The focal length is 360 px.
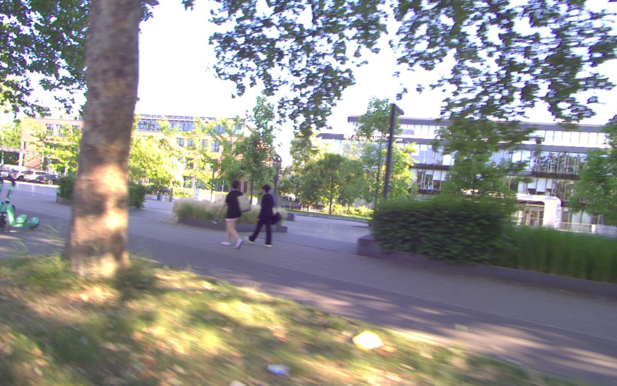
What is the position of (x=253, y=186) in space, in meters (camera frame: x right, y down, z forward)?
(-3.03, -0.30, 20.23)

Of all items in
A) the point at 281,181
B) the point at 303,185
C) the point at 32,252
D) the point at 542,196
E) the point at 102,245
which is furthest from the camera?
the point at 542,196

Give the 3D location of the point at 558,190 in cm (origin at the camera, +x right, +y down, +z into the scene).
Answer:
(3853, -25, 5480)

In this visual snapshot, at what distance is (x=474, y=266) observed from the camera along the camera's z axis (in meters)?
7.90

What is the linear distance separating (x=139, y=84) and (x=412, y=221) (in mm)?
6456

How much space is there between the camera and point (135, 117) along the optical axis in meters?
4.59

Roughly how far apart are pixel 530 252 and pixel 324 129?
19.8 ft

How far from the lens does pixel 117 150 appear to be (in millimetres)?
4351

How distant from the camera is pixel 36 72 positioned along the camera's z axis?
9696 mm

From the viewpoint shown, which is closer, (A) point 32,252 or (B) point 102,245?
(B) point 102,245

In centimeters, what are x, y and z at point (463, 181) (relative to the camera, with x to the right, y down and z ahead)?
(723, -51, 1674)

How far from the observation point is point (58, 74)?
11633 mm

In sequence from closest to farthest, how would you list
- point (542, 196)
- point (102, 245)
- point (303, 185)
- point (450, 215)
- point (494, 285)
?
point (102, 245), point (494, 285), point (450, 215), point (303, 185), point (542, 196)

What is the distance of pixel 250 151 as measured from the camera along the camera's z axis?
62.6 ft

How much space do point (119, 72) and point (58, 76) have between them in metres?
9.43

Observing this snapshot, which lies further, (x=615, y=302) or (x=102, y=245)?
(x=615, y=302)

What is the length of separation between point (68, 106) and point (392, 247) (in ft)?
35.1

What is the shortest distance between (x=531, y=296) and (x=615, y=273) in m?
2.04

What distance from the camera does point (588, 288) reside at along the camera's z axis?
6.88 m

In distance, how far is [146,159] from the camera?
4022cm

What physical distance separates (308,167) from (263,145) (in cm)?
1327

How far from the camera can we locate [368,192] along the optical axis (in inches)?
823
